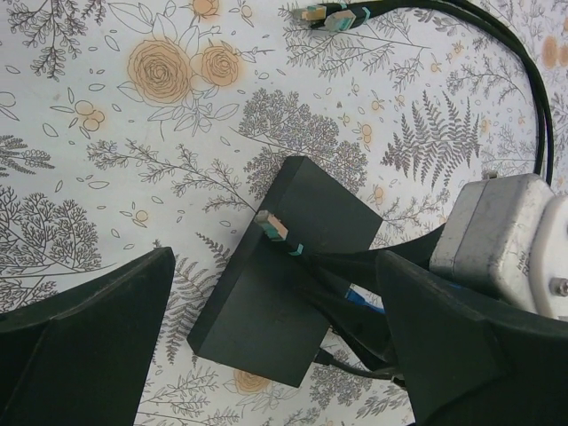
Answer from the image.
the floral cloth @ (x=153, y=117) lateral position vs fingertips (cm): 7.9 left
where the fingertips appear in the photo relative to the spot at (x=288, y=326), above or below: above
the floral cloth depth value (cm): 22.1
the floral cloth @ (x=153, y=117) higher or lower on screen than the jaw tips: higher
